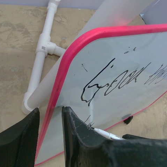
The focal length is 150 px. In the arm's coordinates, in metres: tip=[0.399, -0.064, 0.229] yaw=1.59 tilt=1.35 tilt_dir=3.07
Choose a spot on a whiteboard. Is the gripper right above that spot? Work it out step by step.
Whiteboard: at (127, 100)
Spot straight below the gripper: (53, 109)
Offset right in the picture ≈ 0.156 m
Offset up in the picture ≈ 0.051 m
Picture right, in the arm's axes = (cos(yaw), sin(yaw)) = (cos(1.59), sin(1.59)) = (-0.019, 1.000)
Picture up, in the arm's axes = (-sin(yaw), cos(yaw)) = (-1.000, -0.019)
Move = offset right × picture right + offset up × picture up = 0.156 × (-0.019, 1.000) + 0.051 × (-1.000, -0.019) = (-0.054, 0.155) m
Goal = tip + move = (0.399, -0.064) + (-0.054, 0.155) = (0.345, 0.091) m
Length of the move = √((-0.054)² + 0.155²) = 0.164 m
Lined up (within 0.02 m)? 0.164 ≥ 0.02, so no
